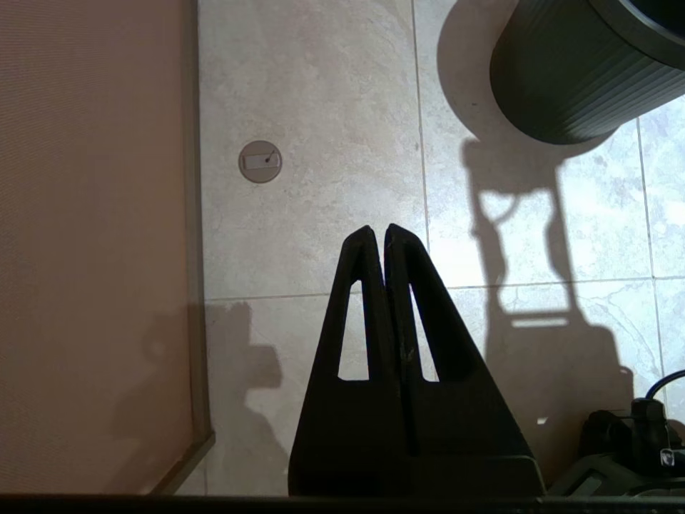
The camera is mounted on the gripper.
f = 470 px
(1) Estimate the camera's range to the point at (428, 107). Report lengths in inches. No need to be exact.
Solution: It's about 26in away.
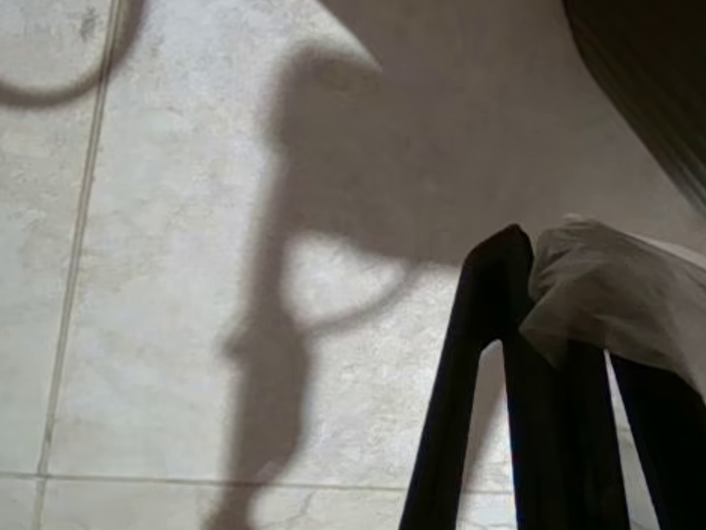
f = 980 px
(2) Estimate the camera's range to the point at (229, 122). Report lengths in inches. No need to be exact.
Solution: It's about 14in away.
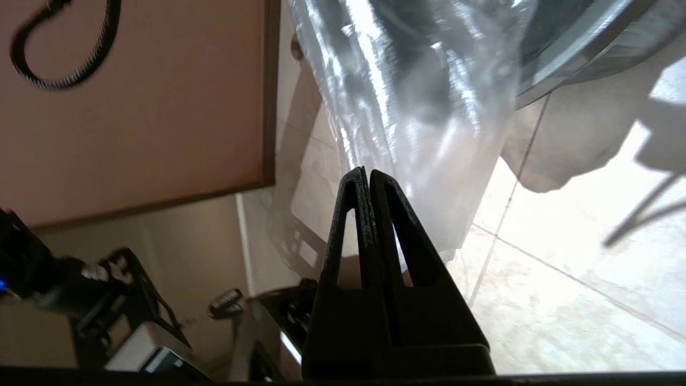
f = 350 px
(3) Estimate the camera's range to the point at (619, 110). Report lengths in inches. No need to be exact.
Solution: It's about 14in away.
